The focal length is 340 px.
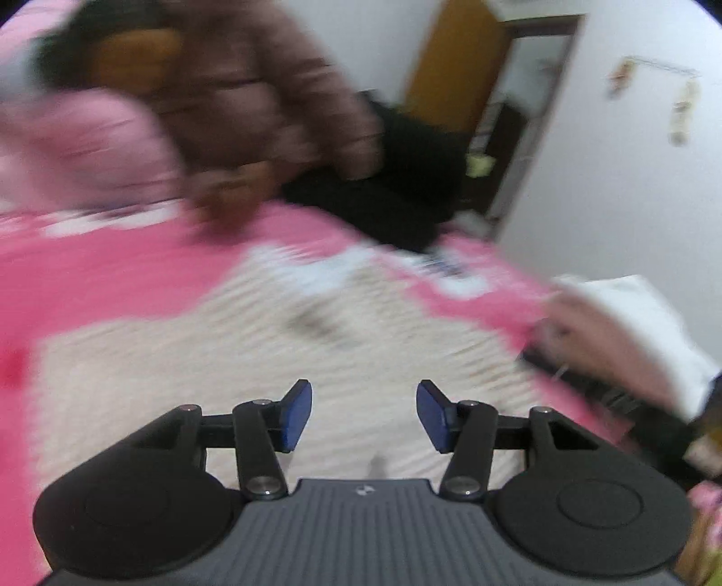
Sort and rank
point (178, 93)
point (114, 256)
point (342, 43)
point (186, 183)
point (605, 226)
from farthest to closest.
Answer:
1. point (342, 43)
2. point (605, 226)
3. point (186, 183)
4. point (178, 93)
5. point (114, 256)

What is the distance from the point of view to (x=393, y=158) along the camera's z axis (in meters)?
0.612

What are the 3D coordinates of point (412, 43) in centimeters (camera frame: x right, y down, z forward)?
(32.5, -176.6, 171.6)

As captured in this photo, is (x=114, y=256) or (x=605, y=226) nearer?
(x=114, y=256)

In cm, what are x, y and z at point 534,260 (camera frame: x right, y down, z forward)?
(85.2, -23.3, 150.8)

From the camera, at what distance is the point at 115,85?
309 millimetres

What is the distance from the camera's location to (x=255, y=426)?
87mm

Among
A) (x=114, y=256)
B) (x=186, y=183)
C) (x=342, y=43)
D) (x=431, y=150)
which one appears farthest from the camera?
(x=342, y=43)

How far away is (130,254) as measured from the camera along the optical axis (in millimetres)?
304

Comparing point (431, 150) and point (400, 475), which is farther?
point (431, 150)

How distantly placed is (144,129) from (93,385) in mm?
415

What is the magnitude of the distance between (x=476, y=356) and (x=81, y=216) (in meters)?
0.534

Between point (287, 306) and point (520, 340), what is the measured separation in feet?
1.089

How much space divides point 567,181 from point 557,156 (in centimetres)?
15.9

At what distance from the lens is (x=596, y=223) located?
1.174 m

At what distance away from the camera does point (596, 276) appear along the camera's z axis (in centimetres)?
118.5

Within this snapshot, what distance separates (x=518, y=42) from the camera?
165.6cm

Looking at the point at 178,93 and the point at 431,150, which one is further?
the point at 431,150

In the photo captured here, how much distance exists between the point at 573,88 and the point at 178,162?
180.7 cm

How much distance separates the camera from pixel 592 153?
1.164 m

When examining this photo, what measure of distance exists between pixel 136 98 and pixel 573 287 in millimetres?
713

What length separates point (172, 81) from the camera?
37.7 cm

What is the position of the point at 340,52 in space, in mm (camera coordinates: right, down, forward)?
(-146, -1605, 1673)
